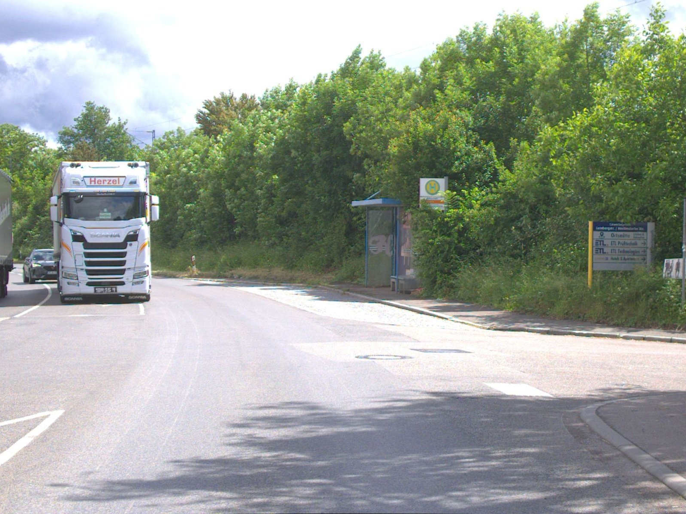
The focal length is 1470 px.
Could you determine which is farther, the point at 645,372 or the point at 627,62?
the point at 627,62

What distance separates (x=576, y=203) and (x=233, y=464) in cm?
2524

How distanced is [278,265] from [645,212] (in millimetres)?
36989

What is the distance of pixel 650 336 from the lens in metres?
27.9

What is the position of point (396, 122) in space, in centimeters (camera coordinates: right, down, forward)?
(191, -475, 5228)

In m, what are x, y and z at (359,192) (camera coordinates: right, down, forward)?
(0.67, -2.56, 58.24)

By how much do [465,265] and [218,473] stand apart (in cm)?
3187

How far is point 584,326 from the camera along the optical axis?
98.4 ft

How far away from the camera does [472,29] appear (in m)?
47.0

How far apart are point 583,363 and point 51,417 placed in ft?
31.0

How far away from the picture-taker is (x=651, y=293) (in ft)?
100

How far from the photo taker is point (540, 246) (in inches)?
1539

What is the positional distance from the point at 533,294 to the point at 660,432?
2384cm

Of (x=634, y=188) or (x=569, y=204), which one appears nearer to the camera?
(x=634, y=188)

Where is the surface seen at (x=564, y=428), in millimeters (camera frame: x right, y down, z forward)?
(1818, 1400, 12032)

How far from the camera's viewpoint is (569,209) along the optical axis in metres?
37.6

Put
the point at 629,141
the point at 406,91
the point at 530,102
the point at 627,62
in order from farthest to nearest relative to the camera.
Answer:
the point at 406,91 > the point at 530,102 > the point at 627,62 > the point at 629,141

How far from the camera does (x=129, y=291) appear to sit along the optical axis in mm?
40467

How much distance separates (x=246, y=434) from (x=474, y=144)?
31064 millimetres

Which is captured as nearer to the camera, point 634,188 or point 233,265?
point 634,188

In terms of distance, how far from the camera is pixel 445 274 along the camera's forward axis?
41.7m

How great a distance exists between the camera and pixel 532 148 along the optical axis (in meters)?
42.3

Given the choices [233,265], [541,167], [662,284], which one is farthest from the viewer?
[233,265]
